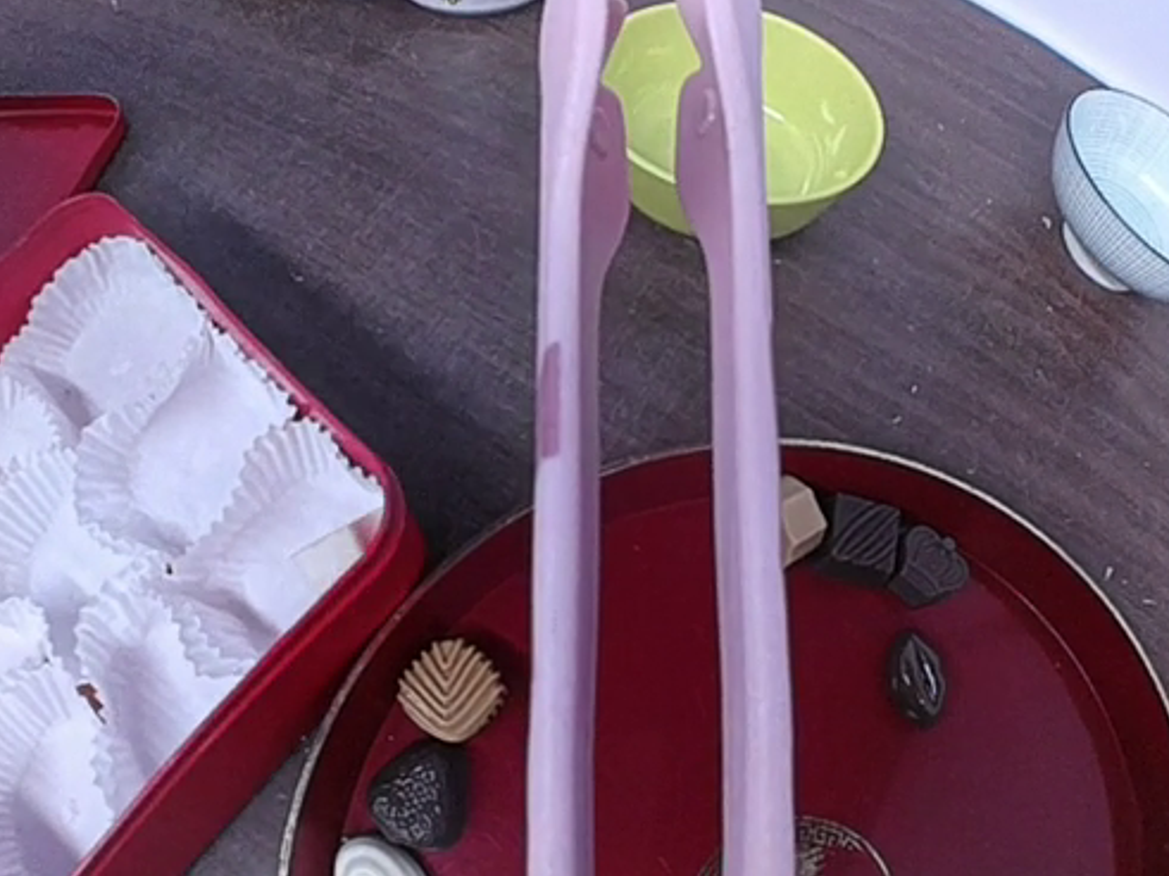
Measuring x from the photo's centre, increasing to the left, is the red plate at pixel (1001, 867)'s horizontal error negative or positive? Negative.
For the red plate at pixel (1001, 867) to come late in a sideways sweep across the picture, which side should the sweep start on, right or left? Left.
